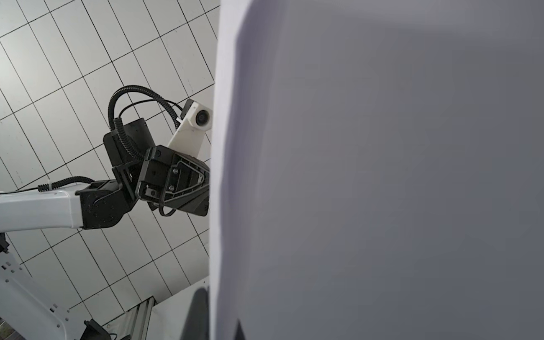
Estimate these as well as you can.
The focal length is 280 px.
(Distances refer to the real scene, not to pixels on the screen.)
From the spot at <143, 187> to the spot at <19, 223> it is 0.226 metres.
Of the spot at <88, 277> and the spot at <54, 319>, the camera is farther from the spot at <88, 277>.
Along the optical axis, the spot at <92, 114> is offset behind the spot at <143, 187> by 0.295 metres.
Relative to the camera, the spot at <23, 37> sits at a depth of 0.572 metres.
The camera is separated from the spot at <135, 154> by 0.390 metres.
